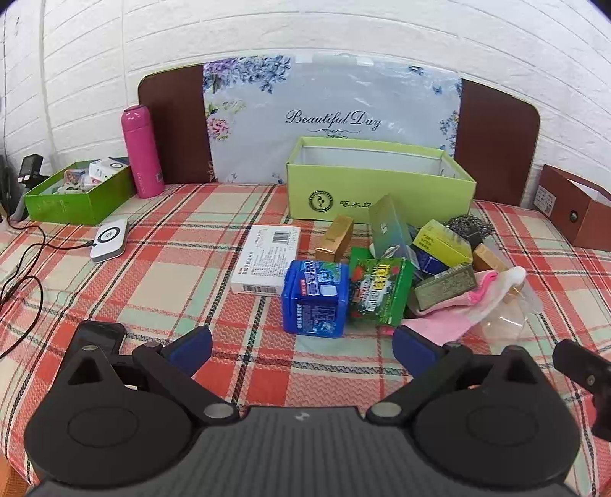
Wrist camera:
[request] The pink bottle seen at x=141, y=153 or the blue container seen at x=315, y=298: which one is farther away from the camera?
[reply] the pink bottle
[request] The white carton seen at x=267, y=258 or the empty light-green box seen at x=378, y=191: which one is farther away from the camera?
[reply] the empty light-green box
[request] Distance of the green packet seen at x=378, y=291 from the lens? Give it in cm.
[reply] 24.6 cm
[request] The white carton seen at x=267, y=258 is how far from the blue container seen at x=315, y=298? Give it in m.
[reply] 0.110 m
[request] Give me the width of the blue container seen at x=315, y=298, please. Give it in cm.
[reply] 5.8 cm
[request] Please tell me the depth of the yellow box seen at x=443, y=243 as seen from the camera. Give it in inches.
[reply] 10.6 in
